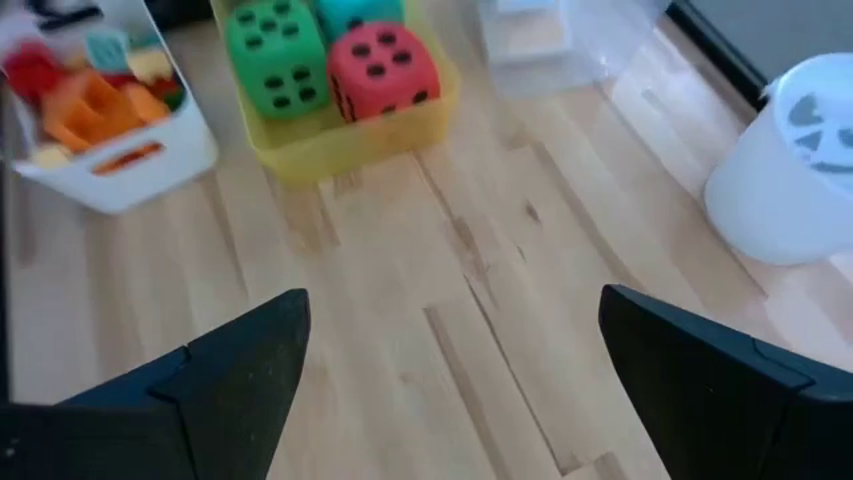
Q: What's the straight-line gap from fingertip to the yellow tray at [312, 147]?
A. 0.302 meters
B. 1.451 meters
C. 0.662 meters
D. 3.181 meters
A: A
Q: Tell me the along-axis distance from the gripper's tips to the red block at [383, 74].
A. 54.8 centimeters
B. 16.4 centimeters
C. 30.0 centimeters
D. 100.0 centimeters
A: C
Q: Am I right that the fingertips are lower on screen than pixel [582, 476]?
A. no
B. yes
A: A
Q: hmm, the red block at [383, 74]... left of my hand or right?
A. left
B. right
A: A
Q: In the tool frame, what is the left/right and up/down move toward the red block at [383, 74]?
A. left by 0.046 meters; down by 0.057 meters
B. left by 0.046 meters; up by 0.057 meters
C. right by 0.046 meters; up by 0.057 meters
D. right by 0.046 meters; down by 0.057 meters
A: B
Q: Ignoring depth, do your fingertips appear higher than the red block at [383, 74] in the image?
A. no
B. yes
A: A
